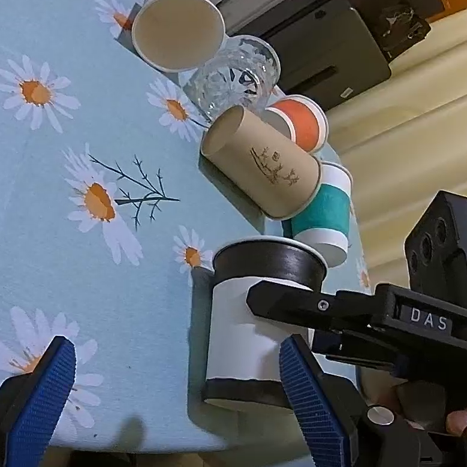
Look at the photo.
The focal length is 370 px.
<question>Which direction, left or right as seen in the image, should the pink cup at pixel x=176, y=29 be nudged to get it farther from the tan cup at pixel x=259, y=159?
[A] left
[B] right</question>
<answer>[A]</answer>
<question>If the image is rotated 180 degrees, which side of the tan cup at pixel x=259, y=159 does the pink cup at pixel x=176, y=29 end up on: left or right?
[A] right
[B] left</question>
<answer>[A]</answer>
